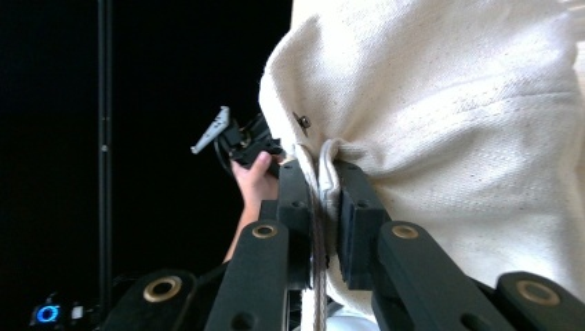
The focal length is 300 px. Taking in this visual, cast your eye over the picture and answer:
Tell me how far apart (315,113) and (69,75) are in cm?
120.6

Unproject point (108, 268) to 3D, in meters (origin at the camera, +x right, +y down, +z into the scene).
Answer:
(-0.727, 0.408, 1.178)

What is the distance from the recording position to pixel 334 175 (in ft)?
0.30

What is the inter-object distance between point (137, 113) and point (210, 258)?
0.71 metres

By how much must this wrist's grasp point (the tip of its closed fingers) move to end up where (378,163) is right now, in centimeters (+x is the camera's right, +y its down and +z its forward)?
(2.4, -0.7, 0.1)

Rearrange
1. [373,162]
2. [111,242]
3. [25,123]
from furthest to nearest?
[111,242] > [25,123] > [373,162]

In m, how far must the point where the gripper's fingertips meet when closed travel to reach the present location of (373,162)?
0.02

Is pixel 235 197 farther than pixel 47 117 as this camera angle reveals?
Yes

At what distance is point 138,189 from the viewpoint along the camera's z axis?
1179mm

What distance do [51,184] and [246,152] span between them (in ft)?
3.20

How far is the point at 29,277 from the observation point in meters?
1.09

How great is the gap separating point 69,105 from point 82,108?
0.04 metres

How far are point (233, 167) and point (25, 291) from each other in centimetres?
115.7

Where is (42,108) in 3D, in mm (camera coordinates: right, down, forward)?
(-835, -190, 994)

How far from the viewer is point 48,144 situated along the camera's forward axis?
1.02 metres

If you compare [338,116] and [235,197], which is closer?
[338,116]

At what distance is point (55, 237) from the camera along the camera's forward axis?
1.10 m

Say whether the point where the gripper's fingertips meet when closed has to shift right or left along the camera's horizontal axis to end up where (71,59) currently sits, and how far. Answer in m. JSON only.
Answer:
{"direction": "left", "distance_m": 0.751}

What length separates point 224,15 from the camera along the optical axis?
1.17 meters

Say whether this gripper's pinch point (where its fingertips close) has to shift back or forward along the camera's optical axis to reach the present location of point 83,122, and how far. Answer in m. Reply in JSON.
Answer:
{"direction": "forward", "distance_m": 0.940}

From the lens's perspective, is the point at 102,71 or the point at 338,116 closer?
the point at 338,116

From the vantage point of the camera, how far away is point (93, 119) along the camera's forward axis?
1064 millimetres

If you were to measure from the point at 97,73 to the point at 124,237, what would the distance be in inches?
24.79

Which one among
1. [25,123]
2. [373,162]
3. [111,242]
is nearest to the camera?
[373,162]

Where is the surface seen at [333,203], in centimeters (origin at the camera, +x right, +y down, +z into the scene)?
(1.2, 1.1, 8.8)

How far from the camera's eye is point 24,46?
37.06 inches

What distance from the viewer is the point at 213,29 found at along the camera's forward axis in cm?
116.7
